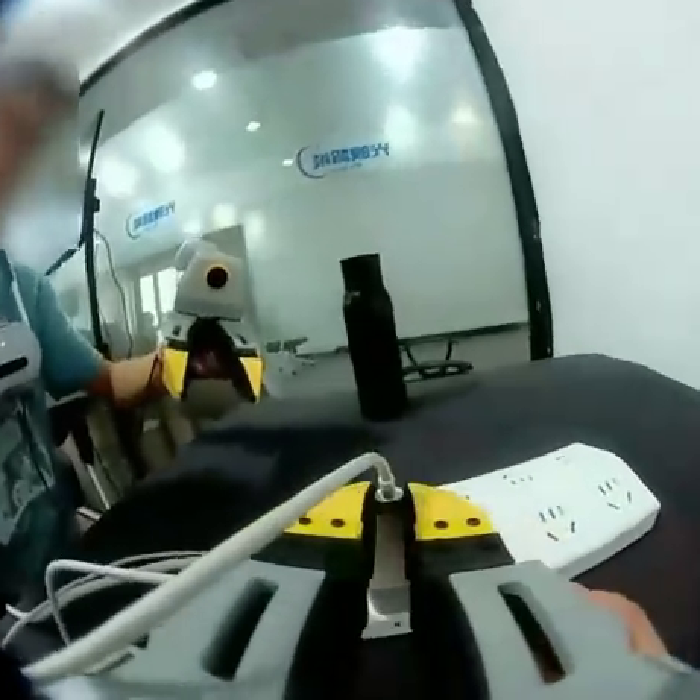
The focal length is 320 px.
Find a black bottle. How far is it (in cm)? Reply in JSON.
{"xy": [368, 305], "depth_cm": 38.5}
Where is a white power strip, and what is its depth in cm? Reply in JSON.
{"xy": [567, 509], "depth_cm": 14.7}
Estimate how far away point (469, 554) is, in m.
0.07
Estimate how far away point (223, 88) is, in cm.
67.3
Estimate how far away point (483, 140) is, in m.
0.70
